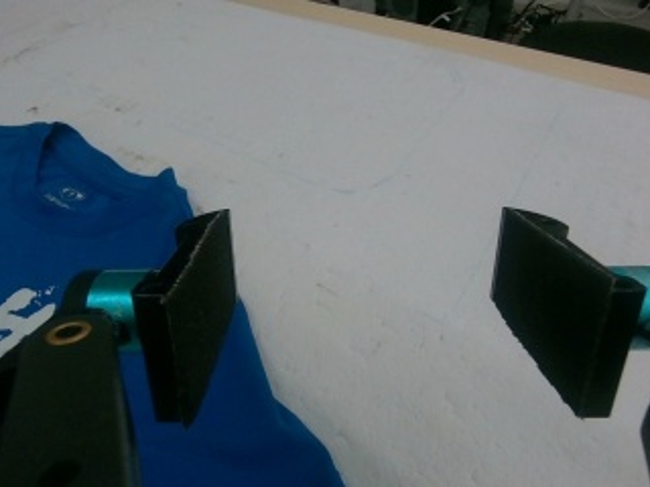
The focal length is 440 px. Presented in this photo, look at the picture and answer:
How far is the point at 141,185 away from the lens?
28.2cm

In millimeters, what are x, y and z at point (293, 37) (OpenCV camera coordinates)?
(-30, -197, 421)

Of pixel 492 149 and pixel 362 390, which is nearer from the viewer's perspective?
pixel 362 390

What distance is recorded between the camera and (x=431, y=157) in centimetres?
29.1

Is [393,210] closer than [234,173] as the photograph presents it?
Yes

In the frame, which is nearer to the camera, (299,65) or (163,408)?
(163,408)

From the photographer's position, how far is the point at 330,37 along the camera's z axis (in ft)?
1.364

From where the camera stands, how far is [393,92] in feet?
1.133

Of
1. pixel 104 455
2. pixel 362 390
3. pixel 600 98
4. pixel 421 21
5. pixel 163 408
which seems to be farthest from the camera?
pixel 421 21

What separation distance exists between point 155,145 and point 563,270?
299 mm

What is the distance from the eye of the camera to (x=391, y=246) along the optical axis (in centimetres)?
24.3

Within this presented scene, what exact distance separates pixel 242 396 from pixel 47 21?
519 millimetres

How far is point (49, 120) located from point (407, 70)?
293mm

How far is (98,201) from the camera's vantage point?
0.894ft

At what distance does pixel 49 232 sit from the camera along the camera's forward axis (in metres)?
0.259

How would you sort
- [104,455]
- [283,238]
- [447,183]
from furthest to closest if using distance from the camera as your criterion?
[447,183]
[283,238]
[104,455]

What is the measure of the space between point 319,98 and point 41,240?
0.217 m

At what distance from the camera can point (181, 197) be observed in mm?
257

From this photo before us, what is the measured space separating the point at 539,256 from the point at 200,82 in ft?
1.155

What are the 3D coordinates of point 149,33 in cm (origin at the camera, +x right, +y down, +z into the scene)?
(-18.1, -21.6, 44.9)

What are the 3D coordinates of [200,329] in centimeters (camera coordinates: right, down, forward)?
(-2.4, 1.6, 8.3)

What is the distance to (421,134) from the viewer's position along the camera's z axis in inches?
12.08

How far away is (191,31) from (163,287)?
44.7cm
